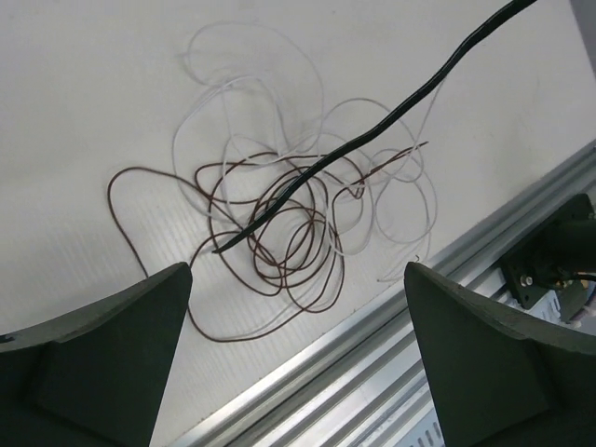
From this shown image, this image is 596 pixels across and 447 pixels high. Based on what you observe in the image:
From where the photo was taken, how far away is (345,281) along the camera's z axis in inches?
12.87

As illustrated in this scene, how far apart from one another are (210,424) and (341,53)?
33.7 centimetres

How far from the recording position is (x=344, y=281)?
0.326 m

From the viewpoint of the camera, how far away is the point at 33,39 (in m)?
0.238

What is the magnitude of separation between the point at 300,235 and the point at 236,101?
0.397 feet

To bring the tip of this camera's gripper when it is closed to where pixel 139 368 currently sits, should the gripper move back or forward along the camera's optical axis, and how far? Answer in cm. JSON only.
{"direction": "back", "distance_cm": 4.5}

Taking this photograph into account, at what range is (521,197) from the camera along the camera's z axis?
447 mm

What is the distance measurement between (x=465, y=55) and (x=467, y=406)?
43.7 cm

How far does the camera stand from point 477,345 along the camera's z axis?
0.293 ft

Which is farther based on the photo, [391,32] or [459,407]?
[391,32]

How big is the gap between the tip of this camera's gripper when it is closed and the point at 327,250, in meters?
0.173

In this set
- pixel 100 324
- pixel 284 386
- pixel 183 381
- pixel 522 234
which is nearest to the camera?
pixel 100 324

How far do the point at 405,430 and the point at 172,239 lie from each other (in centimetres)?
27.4

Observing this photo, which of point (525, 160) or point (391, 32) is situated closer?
point (391, 32)

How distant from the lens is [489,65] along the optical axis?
44.0cm

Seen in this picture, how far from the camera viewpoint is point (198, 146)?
0.279 meters

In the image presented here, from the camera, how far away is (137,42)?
26.6 centimetres

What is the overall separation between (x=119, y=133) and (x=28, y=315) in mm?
132

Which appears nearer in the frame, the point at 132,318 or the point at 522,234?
the point at 132,318

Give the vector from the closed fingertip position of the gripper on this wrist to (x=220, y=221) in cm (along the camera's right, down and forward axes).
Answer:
(-6.0, -2.3, 13.3)

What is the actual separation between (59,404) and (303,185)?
260 mm

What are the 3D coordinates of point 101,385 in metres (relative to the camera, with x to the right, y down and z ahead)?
(-0.047, 0.037, 0.085)

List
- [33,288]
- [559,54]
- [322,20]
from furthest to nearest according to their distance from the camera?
1. [559,54]
2. [322,20]
3. [33,288]

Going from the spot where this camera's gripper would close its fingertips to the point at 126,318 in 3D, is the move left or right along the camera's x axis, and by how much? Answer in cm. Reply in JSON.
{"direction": "left", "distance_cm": 4.4}

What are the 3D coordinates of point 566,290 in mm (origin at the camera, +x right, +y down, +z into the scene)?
(343, 78, 464)

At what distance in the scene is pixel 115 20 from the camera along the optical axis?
0.856 feet

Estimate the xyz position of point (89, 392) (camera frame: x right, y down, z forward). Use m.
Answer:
(-0.047, 0.036, 0.080)
